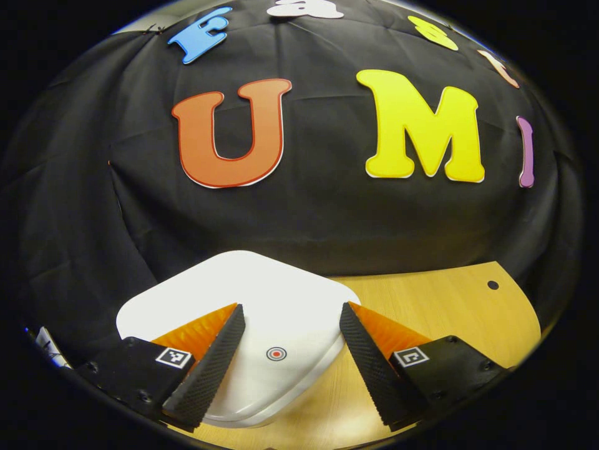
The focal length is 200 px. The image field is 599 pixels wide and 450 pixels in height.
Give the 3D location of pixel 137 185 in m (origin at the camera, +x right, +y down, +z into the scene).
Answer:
(-0.470, -0.133, 0.429)

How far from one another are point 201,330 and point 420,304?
1.723 ft

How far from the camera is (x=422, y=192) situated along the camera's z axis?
1.258 ft

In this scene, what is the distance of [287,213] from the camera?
1.433 feet

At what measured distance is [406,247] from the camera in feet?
1.522

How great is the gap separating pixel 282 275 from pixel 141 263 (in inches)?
22.47

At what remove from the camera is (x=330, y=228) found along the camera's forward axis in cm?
44.3

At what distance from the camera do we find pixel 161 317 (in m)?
0.133

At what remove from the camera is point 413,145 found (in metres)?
0.343

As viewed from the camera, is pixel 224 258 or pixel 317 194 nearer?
pixel 224 258

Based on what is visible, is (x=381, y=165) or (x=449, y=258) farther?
(x=449, y=258)

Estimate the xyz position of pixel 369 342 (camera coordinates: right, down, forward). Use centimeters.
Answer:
(4.0, 7.5, 8.9)

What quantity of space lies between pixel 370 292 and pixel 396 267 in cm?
11.5

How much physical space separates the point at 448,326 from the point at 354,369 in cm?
26.1

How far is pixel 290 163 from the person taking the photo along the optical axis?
1.296ft

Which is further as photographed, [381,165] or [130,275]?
[130,275]

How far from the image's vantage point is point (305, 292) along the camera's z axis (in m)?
0.175
